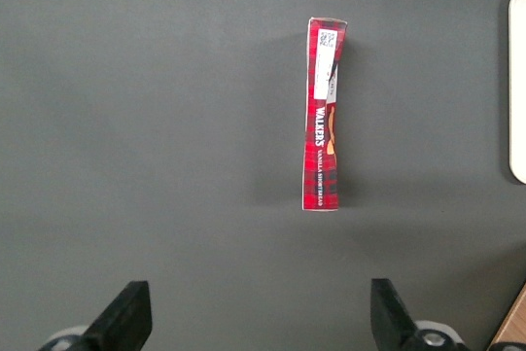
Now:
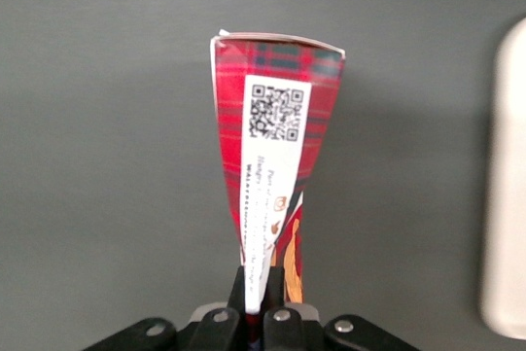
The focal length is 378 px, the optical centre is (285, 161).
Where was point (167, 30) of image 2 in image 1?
[321, 0]
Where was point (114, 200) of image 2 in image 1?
[282, 103]
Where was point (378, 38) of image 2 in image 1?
[439, 0]
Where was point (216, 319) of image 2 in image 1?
on the gripper
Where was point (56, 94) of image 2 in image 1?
[255, 39]
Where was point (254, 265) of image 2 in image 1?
moved
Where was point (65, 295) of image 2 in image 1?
[246, 168]
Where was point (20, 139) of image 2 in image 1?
[231, 67]
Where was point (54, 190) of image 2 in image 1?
[247, 98]
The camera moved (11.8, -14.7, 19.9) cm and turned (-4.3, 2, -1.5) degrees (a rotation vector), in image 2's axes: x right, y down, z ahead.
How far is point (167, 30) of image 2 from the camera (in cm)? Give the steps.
Match in image 1: (321, 0)
Lens distortion: small
Without the rotation = (321, 0) rotated by (4.3, -2, 1.5) degrees = (313, -33)
Shift in x = 313 - 167 = 146 px
Pixels from centre = 313 - 285 = 28 px
Depth = (focal length · move right - pixels from centre · move ahead) / shift = (378 · 11.8 - 28 · 19.9) / 146 = (4460.4 - 557.2) / 146 = 3903.2 / 146 = 26.7 cm
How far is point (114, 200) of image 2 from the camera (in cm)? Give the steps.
Match in image 1: (282, 103)
Lens distortion: small
Without the rotation = (282, 103) rotated by (4.3, -2, 1.5) degrees = (271, 73)
Shift in x = 271 - 114 = 157 px
Pixels from centre = 271 - 285 = -14 px
Depth = (focal length · move right - pixels from centre · move ahead) / shift = (378 · 11.8 - (-14) · 19.9) / 157 = (4460.4 - (-278.6)) / 157 = 4739 / 157 = 30.2 cm
